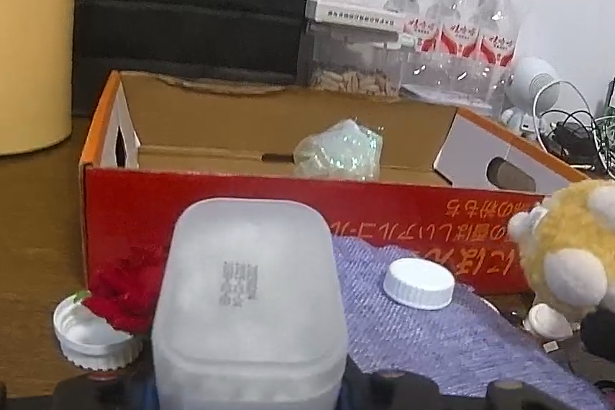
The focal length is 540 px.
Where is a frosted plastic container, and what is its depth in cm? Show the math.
Pixel: (250, 337)
Opposite edges: (153, 348), (347, 348)
Size in the image = 347 − 153 = 194 px
Physical size ≈ 3.8 cm
Depth = focal length × physical size ÷ size in the image = 540 × 3.8 ÷ 194 = 10.6 cm
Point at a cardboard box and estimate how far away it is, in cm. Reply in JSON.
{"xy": [166, 142], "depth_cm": 46.5}
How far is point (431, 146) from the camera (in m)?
0.510
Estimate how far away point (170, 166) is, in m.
0.445
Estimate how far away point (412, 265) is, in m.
0.221
